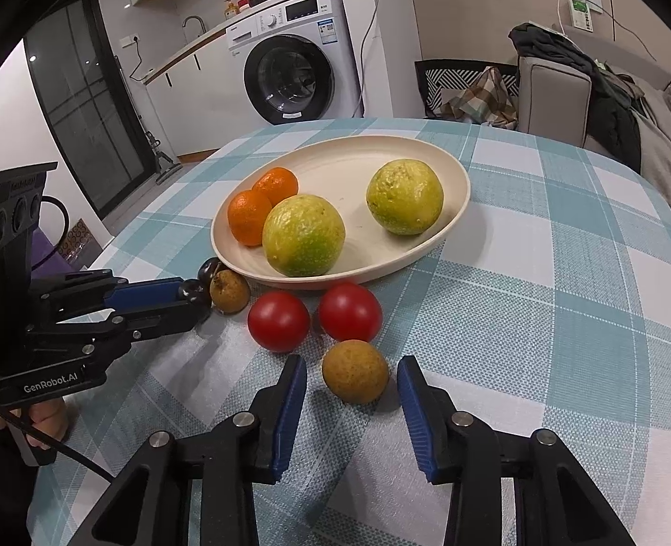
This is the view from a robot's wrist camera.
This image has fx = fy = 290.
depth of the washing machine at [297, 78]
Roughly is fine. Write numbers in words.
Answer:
one thousand two hundred seventy-one millimetres
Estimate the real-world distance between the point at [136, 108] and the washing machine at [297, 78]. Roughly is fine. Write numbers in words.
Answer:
one thousand six hundred twenty-nine millimetres
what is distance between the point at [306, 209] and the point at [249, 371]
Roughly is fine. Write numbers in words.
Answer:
ninety-eight millimetres
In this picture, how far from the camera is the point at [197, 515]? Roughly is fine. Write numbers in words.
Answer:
ninety-eight millimetres
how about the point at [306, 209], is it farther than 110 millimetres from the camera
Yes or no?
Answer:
yes
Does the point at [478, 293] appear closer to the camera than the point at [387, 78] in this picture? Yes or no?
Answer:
yes
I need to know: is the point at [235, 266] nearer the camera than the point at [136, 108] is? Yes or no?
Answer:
yes
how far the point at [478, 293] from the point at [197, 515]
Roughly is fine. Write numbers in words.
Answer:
two hundred six millimetres
